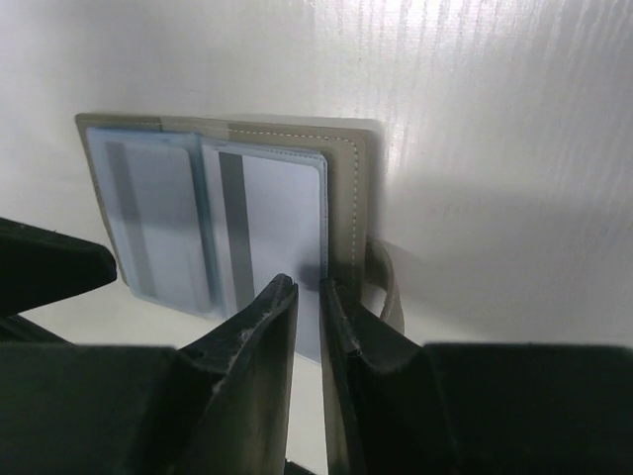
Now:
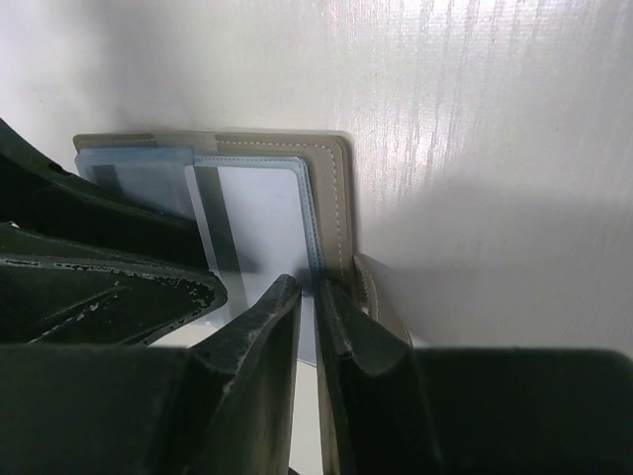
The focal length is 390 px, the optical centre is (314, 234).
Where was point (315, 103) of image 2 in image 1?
[304, 83]
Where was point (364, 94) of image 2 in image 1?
[351, 75]
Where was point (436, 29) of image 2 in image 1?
[416, 20]
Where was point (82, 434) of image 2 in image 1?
on the gripper
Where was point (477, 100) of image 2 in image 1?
[449, 81]
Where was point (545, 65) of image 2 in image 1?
[503, 53]
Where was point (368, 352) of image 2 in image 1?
on the gripper
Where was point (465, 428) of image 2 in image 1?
on the gripper
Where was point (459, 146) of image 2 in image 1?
[433, 121]
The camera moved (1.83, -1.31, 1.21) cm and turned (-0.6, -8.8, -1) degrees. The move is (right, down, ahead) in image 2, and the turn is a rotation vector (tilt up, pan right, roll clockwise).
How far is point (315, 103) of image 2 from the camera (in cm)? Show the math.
Match in image 1: (304, 83)
Lens distortion: small
Without the rotation = (304, 83) rotated by (0.6, 8.8, 1) degrees = (367, 77)
Shift in x = 367 - 315 = 52 px
Pixels from centre = 367 - 314 = 53 px
Depth = (focal length · move right - pixels from centre · move ahead) / shift = (390 · 1.83 - 53 · 1.21) / 52 = (713.7 - 64.13) / 52 = 649.57 / 52 = 12.5 cm
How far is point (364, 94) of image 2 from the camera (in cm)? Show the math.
Match in image 1: (351, 75)
Lens distortion: small
Without the rotation = (351, 75) rotated by (0.6, 8.8, 1) degrees = (416, 67)
Shift in x = 416 - 364 = 52 px
Pixels from centre = 416 - 314 = 102 px
Depth = (focal length · move right - pixels from centre · move ahead) / shift = (390 · 1.83 - 102 · 1.21) / 52 = (713.7 - 123.42) / 52 = 590.28 / 52 = 11.4 cm
